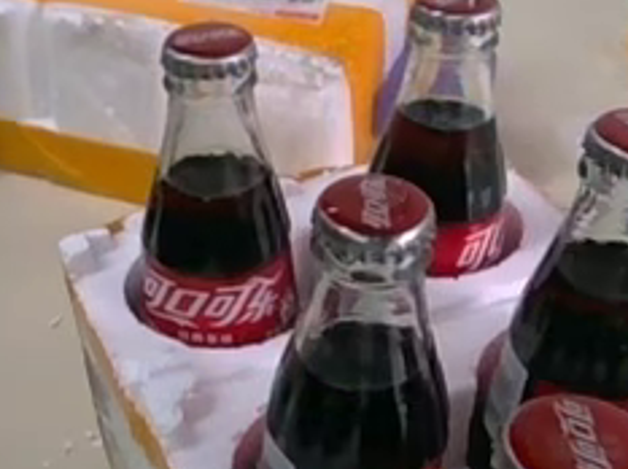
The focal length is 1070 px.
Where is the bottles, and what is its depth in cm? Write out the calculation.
Pixel: (354, 384)
Edges: (268, 402), (448, 402)
Apparent span = 448 - 268 = 180 px
True span ≈ 4.5 cm
Distance = focal length · true span / apparent span = 1070 · 4.5 / 180 = 26.8 cm
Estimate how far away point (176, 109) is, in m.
0.322
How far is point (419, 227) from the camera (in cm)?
24.0
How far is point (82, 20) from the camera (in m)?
0.523
